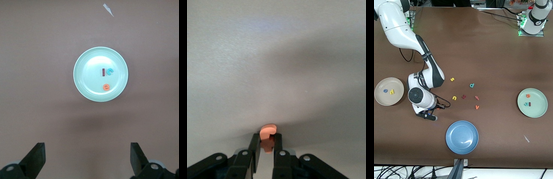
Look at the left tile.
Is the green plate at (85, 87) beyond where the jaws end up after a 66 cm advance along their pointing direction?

no

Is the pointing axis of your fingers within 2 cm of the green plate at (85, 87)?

no

